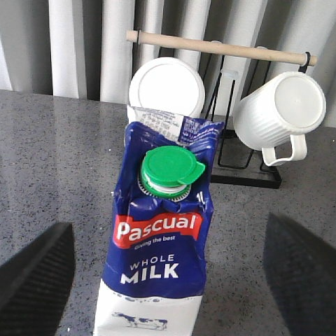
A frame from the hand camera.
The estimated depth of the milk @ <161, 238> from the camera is 0.202 m.
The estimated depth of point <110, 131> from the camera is 0.549 m.
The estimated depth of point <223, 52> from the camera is 0.426 m.
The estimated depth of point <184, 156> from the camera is 0.194 m.
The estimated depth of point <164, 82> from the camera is 0.377 m.
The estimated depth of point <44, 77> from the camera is 0.623 m.
